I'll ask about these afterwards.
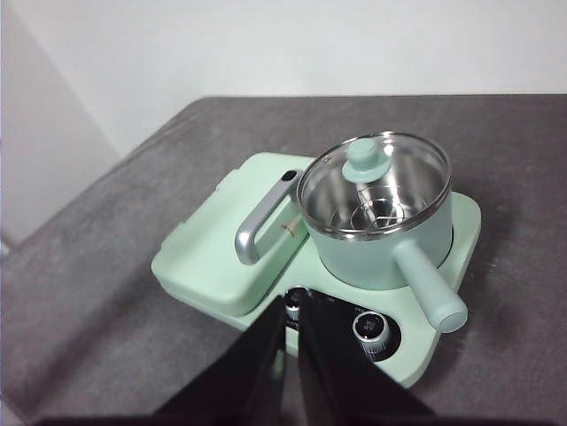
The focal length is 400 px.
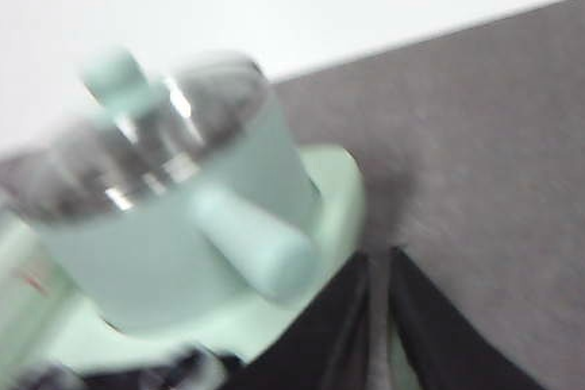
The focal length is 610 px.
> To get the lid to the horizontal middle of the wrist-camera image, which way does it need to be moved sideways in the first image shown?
left
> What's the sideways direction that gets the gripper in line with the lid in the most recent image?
left
